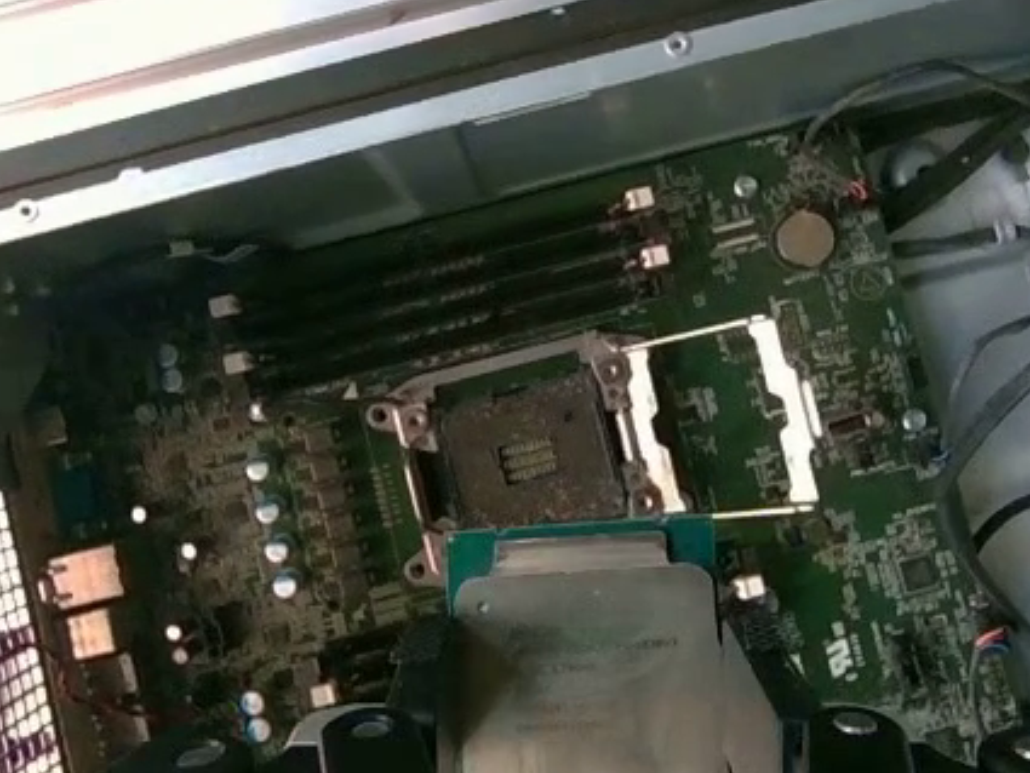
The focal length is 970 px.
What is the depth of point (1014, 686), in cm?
34.0
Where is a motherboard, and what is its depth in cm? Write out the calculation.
Location: (660, 338)
Endpoints: (123, 584), (935, 433)
Apparent span = √((935 - 123)² + (584 - 433)²) = 826 px
True span ≈ 28.4 cm
Distance = focal length × true span / apparent span = 970 × 28.4 / 826 = 33.4 cm
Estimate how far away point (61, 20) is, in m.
0.373
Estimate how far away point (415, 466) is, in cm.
33.4
